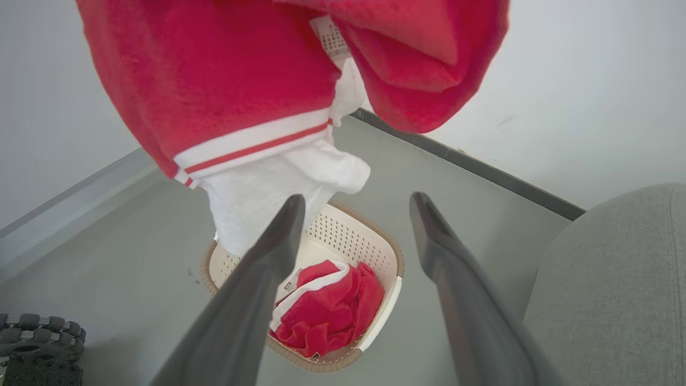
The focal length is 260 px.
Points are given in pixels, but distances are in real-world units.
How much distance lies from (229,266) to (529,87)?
0.677 metres

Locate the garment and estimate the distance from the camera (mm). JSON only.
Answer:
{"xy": [327, 313], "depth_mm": 442}

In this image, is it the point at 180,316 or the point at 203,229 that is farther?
the point at 203,229

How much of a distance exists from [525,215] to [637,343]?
0.522 m

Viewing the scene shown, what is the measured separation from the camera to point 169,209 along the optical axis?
66.9cm

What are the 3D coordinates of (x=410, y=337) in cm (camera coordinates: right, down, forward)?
(12.9, 24.9, 51.8)

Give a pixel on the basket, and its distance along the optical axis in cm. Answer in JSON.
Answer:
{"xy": [343, 236], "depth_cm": 50.0}

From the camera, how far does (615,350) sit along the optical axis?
235mm

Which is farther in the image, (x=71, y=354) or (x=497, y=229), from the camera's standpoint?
(x=497, y=229)

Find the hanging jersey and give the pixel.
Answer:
(230, 70)

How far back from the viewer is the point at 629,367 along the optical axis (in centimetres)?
21.5

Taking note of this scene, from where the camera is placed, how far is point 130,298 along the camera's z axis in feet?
1.681

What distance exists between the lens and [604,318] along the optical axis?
26.7 centimetres

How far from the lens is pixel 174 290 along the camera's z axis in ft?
1.718

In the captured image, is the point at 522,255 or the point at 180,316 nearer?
the point at 180,316

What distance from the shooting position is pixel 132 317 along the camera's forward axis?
489mm

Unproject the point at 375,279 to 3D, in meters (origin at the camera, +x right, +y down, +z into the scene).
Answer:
(0.058, 0.124, 0.484)

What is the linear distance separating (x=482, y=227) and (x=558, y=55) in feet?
1.263

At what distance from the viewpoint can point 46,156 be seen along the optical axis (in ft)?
1.812

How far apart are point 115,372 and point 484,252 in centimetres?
77.0
